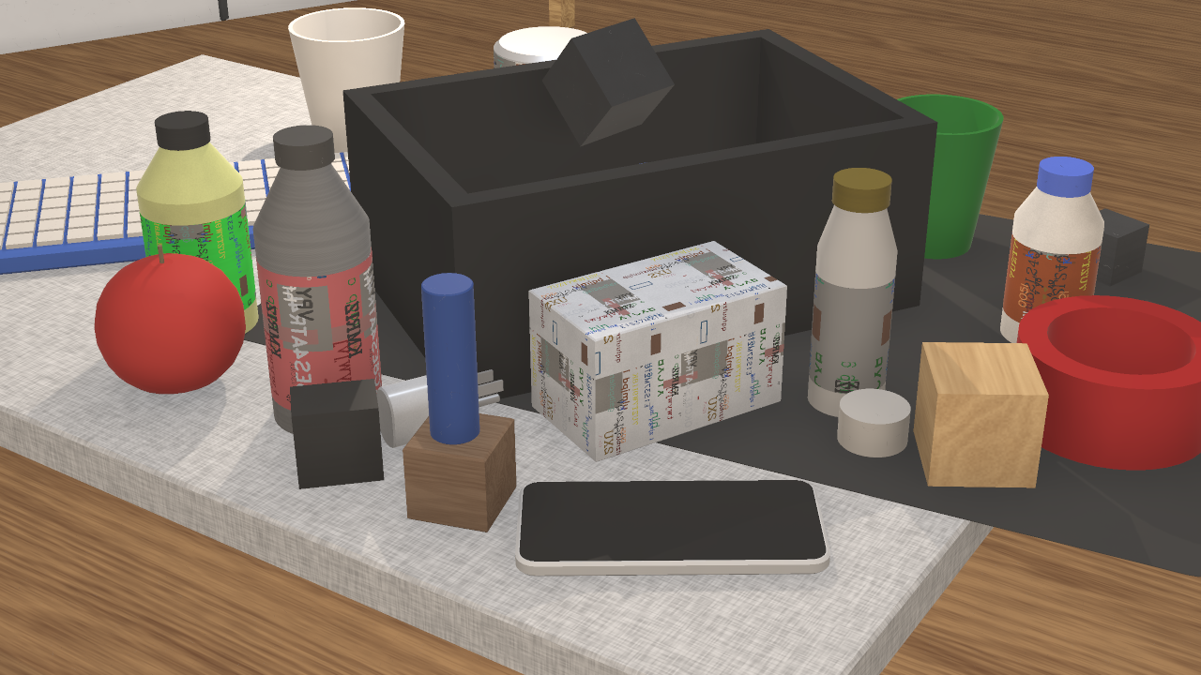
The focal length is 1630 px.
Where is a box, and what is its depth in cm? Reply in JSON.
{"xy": [656, 348], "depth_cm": 83.7}
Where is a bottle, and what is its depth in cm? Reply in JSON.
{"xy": [853, 291], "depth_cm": 85.1}
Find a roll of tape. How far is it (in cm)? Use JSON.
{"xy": [1113, 402], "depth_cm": 82.3}
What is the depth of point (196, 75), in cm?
140.1
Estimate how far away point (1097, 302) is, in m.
0.90
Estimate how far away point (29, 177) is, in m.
1.20
